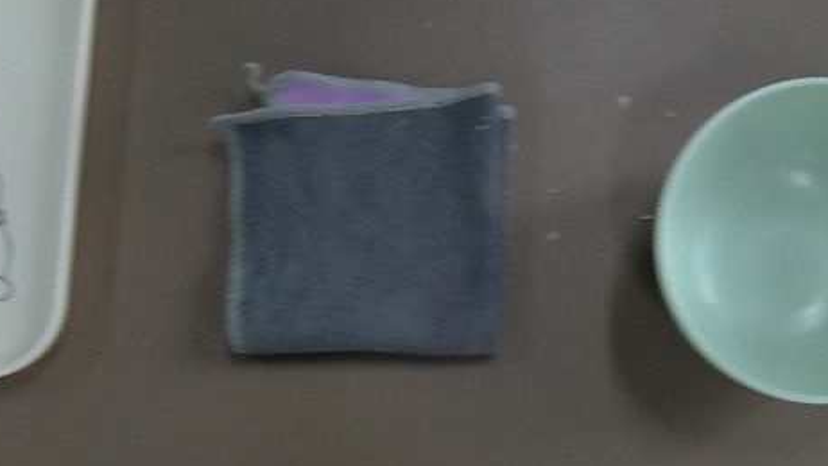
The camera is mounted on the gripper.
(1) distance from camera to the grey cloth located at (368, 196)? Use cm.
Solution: Looks like 38.3 centimeters.
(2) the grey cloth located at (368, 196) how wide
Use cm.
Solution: 12.7 centimeters, roughly.
